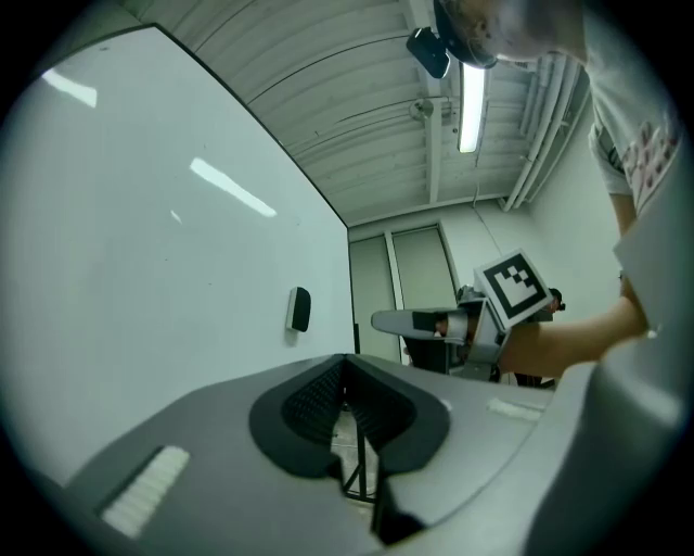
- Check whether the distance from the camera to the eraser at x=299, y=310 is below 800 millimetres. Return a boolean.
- true
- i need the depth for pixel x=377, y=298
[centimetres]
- 208.5 centimetres
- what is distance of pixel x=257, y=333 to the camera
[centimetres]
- 28.0 centimetres
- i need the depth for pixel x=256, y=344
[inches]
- 10.7 inches
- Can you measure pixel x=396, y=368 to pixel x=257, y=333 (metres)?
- 0.288 metres
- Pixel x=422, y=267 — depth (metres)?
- 2.000 metres
